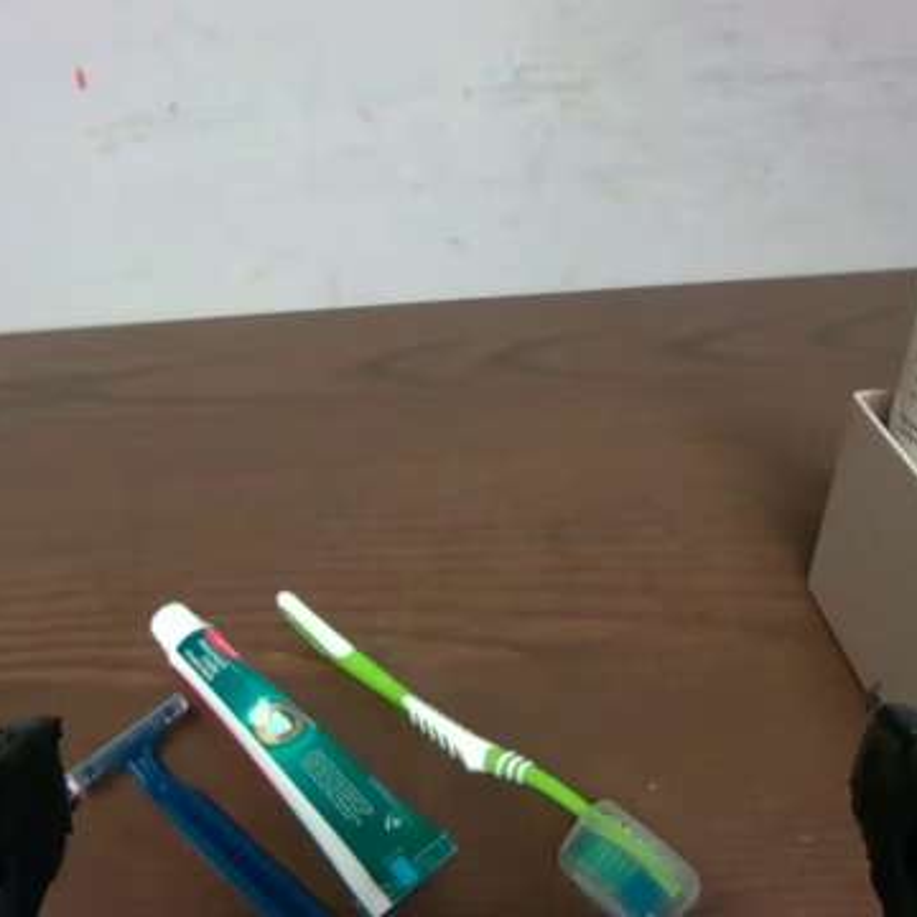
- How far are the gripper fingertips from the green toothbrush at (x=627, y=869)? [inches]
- 6.8 inches.
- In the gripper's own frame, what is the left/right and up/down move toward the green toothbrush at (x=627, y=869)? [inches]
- Right by 2.1 inches, then down by 5.4 inches.
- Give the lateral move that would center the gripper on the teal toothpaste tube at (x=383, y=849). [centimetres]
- Left by 1.7 centimetres.
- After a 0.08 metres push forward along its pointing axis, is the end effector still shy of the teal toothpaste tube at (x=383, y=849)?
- Yep.
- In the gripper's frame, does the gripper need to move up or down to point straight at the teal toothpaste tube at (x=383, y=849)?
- Down.
